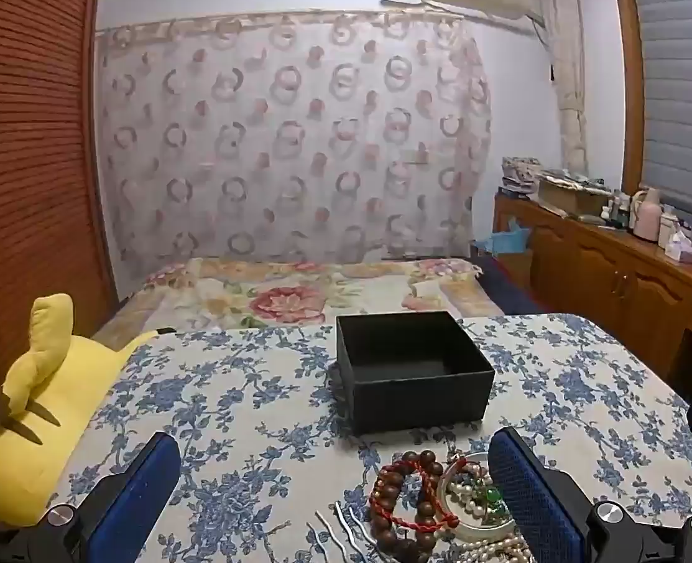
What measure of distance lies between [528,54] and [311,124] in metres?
1.546

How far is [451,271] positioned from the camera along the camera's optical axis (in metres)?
1.540

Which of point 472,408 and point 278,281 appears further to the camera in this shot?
point 278,281

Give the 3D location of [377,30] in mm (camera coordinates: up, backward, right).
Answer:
(1479, -1892, 193)

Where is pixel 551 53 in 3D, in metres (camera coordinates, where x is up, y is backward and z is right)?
(1.470, -1.832, 1.279)

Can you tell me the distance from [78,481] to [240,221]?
2027 millimetres

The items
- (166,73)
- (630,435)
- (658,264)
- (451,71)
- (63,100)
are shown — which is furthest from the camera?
(451,71)

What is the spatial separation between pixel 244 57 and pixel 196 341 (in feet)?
6.432

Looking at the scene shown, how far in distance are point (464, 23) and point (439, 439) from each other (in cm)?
246.2

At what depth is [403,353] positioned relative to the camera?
1.419 feet

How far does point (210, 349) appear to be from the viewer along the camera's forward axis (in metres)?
0.455

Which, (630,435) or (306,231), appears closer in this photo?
(630,435)

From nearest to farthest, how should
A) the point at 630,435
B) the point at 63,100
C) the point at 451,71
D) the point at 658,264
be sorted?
the point at 630,435 → the point at 63,100 → the point at 658,264 → the point at 451,71

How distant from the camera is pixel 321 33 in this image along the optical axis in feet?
6.098

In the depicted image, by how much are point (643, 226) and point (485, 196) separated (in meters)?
1.106

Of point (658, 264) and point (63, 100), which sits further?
point (658, 264)

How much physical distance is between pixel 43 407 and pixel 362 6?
2368mm

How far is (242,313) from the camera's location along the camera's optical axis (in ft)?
3.880

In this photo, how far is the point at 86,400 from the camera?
1.628ft

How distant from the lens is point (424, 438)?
1.032 ft

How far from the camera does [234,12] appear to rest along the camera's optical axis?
5.679ft

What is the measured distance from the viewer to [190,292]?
1.256m

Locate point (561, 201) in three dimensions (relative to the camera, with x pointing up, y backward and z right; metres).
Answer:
(0.438, -1.728, 1.109)
